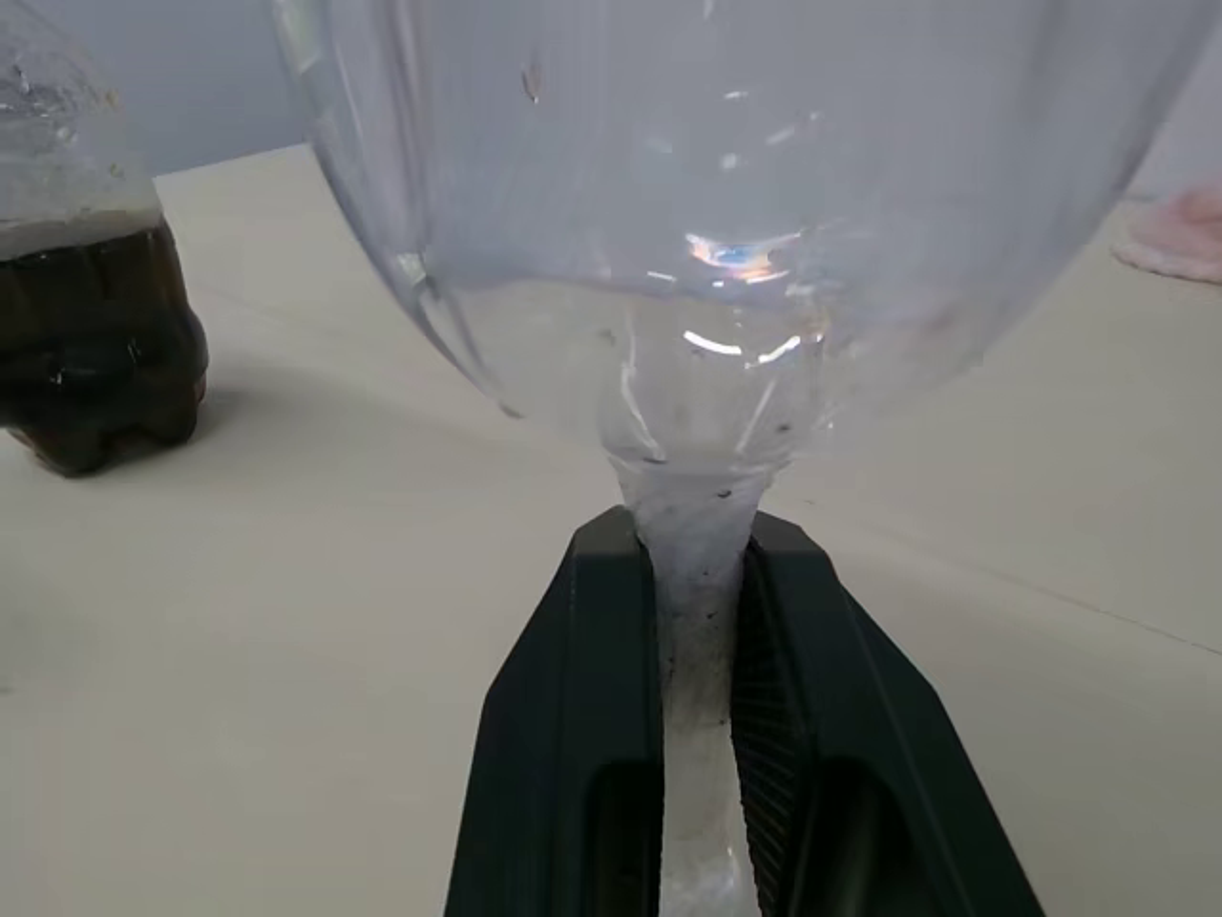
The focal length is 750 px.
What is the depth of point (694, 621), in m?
0.08
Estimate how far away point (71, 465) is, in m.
0.23
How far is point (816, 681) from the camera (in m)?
0.06
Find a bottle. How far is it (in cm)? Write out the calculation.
Pixel: (104, 348)
Opposite edges: (104, 85), (104, 465)
Size in the image = 465 - 85 = 380 px
True size ≈ 11.7 cm
Distance = focal length · true size / size in the image = 750 · 11.7 / 380 = 23.1 cm
